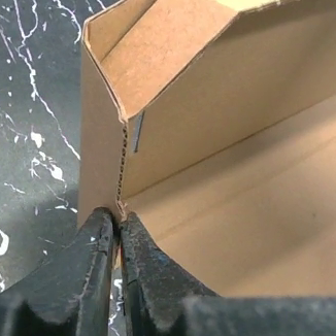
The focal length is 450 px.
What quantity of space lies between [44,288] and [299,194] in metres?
0.184

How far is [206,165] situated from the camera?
225 mm

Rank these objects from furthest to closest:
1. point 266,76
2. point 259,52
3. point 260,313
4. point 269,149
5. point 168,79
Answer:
1. point 269,149
2. point 266,76
3. point 259,52
4. point 168,79
5. point 260,313

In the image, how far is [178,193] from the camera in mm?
218

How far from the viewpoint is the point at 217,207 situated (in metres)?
0.223

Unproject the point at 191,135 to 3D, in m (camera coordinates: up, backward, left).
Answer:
(0.014, -0.194, -0.009)

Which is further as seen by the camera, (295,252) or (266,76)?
(295,252)

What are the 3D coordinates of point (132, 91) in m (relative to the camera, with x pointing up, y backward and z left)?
(0.021, -0.122, 0.010)

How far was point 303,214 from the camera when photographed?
9.43 inches

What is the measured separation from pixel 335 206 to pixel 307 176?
22mm

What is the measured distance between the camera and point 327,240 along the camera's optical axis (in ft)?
0.793

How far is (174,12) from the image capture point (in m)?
0.124

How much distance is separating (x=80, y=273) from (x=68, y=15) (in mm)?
224

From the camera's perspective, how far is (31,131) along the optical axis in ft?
0.779

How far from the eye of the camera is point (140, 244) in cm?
11.1

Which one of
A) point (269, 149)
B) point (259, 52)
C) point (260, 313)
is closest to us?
point (260, 313)

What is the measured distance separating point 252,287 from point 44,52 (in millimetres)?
175

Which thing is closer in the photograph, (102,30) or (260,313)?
(260,313)

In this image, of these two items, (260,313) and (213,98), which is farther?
(213,98)

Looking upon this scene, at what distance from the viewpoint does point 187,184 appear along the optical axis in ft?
0.721

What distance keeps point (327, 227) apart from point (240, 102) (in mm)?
93

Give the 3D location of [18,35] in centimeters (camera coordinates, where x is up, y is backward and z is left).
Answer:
(7.9, -25.7, 8.9)

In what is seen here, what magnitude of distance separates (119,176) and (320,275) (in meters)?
0.149
